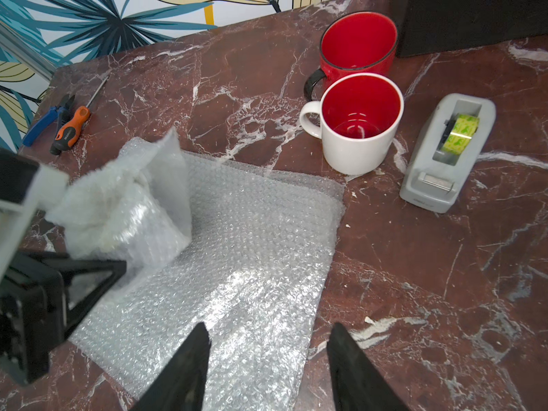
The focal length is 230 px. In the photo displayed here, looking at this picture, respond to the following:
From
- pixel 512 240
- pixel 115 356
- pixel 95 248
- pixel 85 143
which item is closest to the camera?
pixel 95 248

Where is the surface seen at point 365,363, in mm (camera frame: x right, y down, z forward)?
(28, 45, 73)

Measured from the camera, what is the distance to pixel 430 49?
336 mm

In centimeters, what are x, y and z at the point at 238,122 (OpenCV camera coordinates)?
(-6.1, -13.2, 39.2)

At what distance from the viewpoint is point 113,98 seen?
1.637ft

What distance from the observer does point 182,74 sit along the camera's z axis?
468 millimetres

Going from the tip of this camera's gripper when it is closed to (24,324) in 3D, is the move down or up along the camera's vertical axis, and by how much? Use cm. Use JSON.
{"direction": "down", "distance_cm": 2.1}

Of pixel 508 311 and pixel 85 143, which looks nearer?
pixel 508 311

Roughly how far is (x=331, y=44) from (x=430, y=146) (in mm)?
173

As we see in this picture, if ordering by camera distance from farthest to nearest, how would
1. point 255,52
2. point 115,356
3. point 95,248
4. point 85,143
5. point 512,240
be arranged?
point 85,143 > point 255,52 > point 115,356 > point 512,240 > point 95,248

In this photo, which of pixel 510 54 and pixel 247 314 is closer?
pixel 247 314

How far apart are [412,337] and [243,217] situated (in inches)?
9.23

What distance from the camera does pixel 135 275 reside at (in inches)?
9.51

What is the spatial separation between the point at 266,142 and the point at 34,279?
297 mm

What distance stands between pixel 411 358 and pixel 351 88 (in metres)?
0.28

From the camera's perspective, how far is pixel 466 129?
239 mm

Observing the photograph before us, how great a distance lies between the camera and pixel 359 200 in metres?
0.30

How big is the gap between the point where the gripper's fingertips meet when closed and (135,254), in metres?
0.19

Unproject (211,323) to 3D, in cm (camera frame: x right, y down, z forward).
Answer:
(-8.0, 13.9, 29.2)

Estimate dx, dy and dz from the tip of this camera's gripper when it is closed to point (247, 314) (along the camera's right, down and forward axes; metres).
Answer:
(-0.031, 0.077, 0.191)

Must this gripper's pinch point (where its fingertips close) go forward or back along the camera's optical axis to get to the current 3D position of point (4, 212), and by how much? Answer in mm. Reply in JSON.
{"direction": "forward", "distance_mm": 54}

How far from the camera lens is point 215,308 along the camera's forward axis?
29.7 cm

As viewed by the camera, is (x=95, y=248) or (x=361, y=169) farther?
(x=361, y=169)

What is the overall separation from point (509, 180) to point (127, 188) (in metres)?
0.42

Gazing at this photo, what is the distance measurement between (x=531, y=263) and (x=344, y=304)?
18.8 cm

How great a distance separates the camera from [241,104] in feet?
1.32

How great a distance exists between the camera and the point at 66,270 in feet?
0.60
